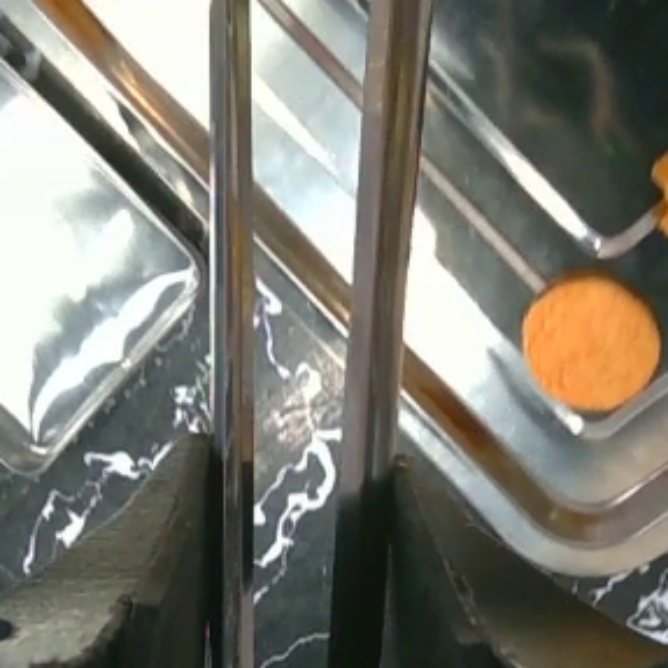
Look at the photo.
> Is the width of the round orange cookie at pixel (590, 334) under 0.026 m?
No
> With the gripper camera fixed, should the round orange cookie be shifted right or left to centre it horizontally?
Left
